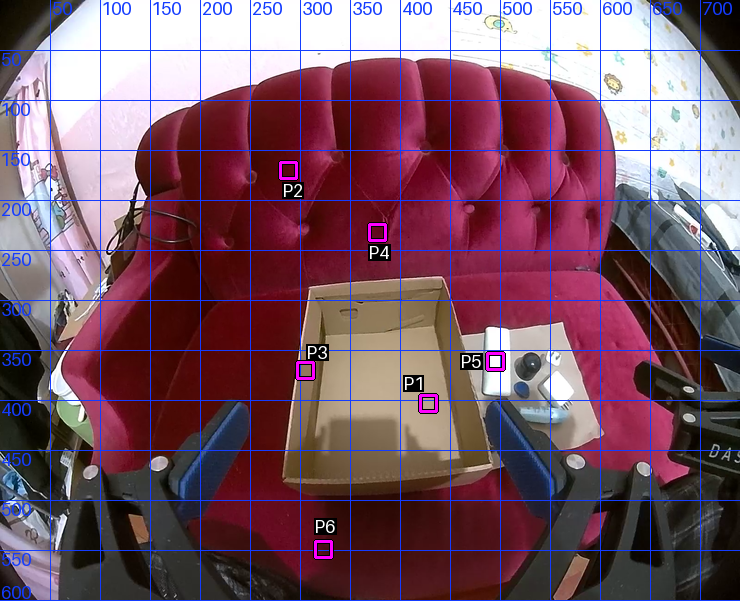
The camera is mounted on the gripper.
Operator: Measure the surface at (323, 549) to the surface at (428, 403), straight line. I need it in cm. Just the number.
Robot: 26.5
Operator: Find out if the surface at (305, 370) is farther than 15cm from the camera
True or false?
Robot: True
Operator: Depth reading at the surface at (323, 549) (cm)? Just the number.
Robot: 27.3
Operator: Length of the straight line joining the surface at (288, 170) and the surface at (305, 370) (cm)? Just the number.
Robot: 40.5
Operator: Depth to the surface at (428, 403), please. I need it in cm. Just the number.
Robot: 41.4
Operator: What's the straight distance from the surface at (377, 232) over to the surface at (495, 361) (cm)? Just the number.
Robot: 34.1
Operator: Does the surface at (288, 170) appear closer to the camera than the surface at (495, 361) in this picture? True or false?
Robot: False
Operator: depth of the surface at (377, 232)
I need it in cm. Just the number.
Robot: 56.8
